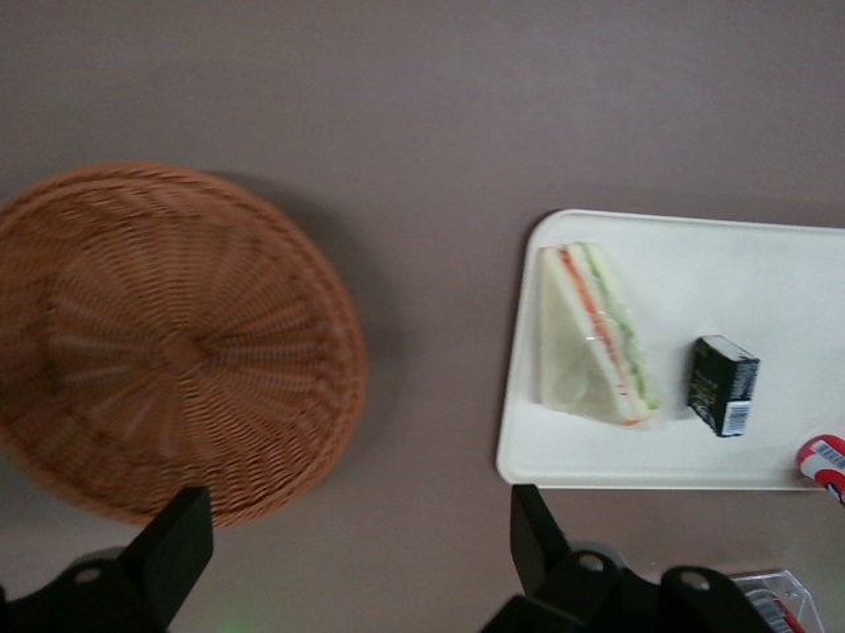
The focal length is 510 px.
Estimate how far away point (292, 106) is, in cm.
37.2
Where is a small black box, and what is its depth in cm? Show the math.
Position in the image: (721, 385)
Endpoints: (711, 429), (730, 340)
Apparent size = √((730 − 711)² + (429 − 340)²) = 91 px
True size ≈ 8.0 cm
Depth = focal length × true size ÷ apparent size = 510 × 8.0 ÷ 91 = 44.8 cm
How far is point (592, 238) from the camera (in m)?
0.423
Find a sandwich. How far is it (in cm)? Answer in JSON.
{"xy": [594, 338], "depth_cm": 44.3}
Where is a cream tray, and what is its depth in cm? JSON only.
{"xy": [738, 264], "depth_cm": 44.3}
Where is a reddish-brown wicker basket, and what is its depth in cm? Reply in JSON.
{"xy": [159, 329], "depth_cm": 41.0}
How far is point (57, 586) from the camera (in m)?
0.099
